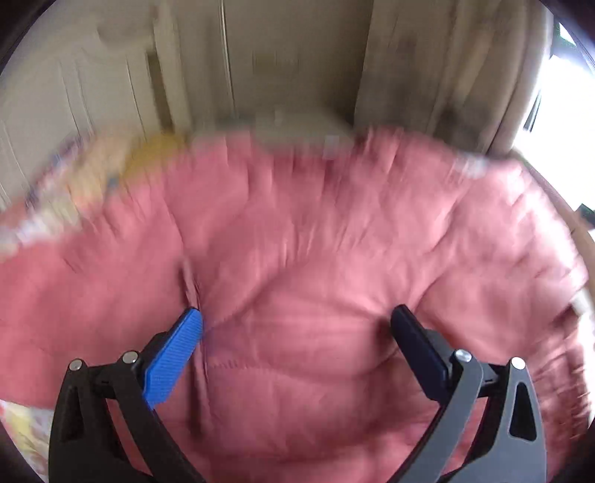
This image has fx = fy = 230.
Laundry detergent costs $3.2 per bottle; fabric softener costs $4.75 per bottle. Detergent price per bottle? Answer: $3.2
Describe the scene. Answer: A large pink padded garment or cover fills most of the view, with two dark gripper fingers in front of it, one carrying a bright blue pad. Behind it are a cream panelled headboard, some patterned and yellow fabric, and a pale curtain. Bright light comes in from the right.
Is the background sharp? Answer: No, it's blurry
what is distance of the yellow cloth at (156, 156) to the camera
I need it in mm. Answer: 604 mm
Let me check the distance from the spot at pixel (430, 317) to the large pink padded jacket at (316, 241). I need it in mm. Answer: 86 mm
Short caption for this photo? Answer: Gripper facing a pink padded garment
